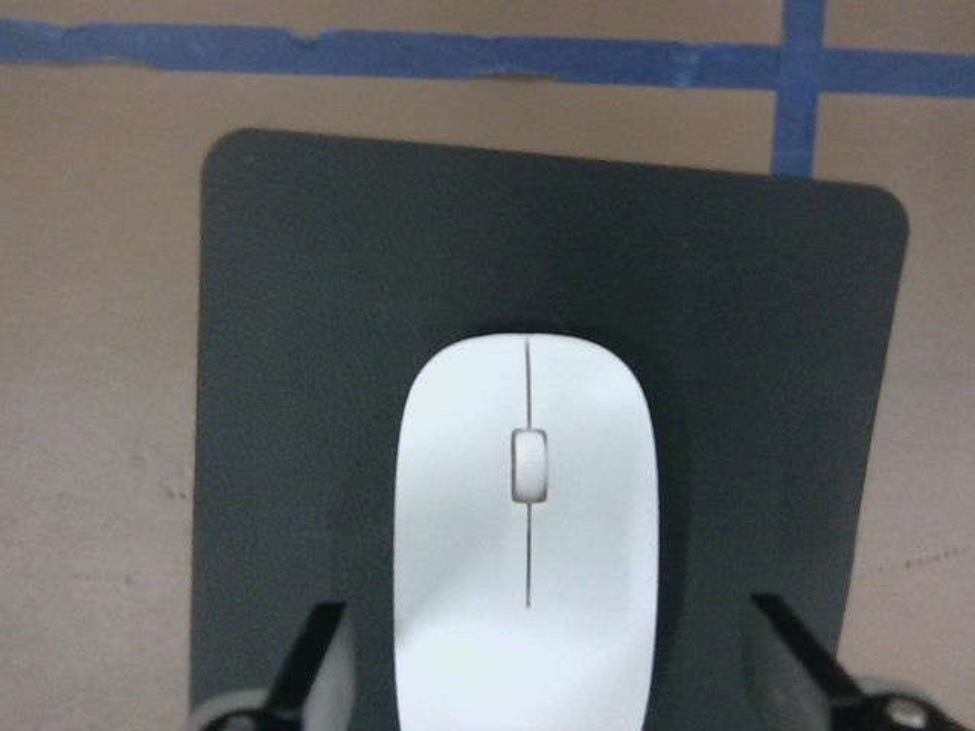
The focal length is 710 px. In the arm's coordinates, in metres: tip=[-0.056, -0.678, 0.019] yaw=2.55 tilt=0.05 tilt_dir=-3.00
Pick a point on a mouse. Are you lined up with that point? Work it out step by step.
Mouse: at (526, 518)
Spot straight below the gripper: (542, 620)
Offset right in the picture ≈ -0.004 m
Offset up in the picture ≈ 0.025 m
Picture right, in the arm's axes = (cos(yaw), sin(yaw)) = (cos(2.55), sin(2.55)) = (-0.830, 0.558)
Picture up, in the arm's axes = (-sin(yaw), cos(yaw)) = (-0.558, -0.830)
Move = offset right × picture right + offset up × picture up = -0.004 × (-0.830, 0.558) + 0.025 × (-0.558, -0.830) = (-0.011, -0.023) m
Goal = tip + move = (-0.056, -0.678) + (-0.011, -0.023) = (-0.067, -0.701) m
Length of the move = √((-0.011)² + (-0.023)²) = 0.025 m
Lined up (within 0.02 m)? 0.025 ≥ 0.02, so no
